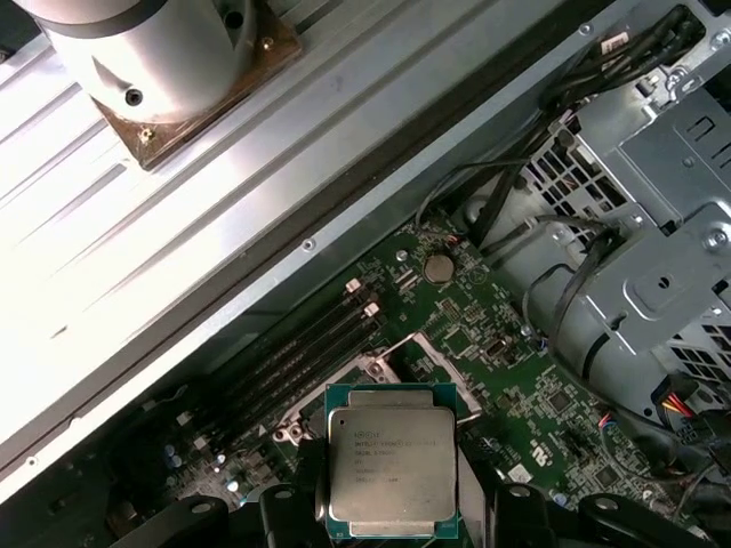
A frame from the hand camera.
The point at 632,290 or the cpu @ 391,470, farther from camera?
The farther one is the point at 632,290.

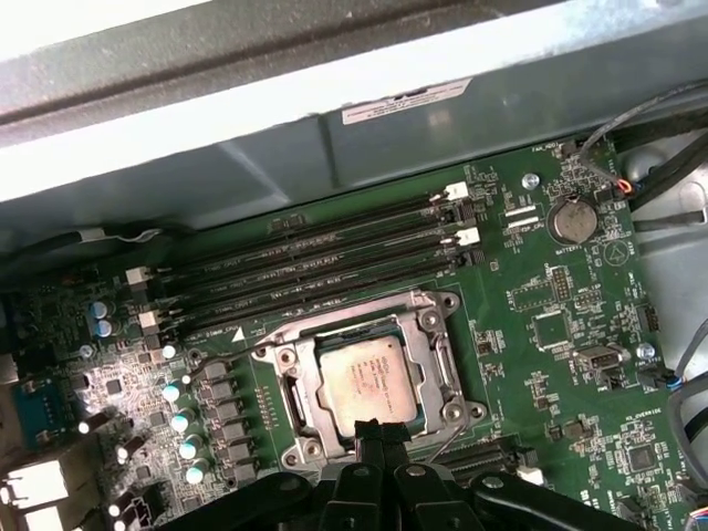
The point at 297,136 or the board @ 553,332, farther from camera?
The farther one is the board @ 553,332.

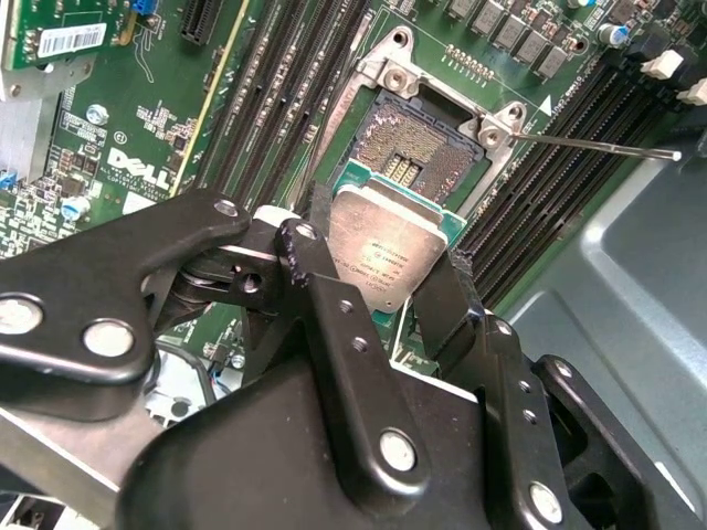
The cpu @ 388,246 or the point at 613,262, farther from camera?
The farther one is the point at 613,262.

